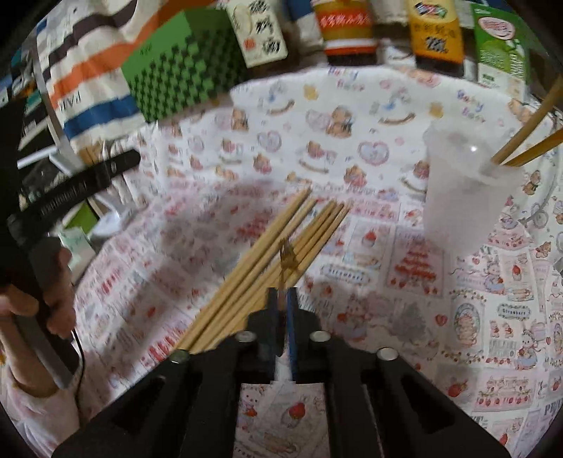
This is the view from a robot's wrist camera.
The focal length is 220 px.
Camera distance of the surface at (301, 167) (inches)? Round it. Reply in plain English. I'd estimate 11 inches.
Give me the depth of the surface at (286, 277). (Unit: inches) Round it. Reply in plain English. The depth is 7 inches.
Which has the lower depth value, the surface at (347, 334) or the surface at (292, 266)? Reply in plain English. The closer one is the surface at (347, 334).
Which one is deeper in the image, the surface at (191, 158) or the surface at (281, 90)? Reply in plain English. The surface at (191, 158), it's more distant.
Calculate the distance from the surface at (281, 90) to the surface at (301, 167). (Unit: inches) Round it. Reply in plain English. Best guess: 4 inches.
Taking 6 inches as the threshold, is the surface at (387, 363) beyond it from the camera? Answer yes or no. no
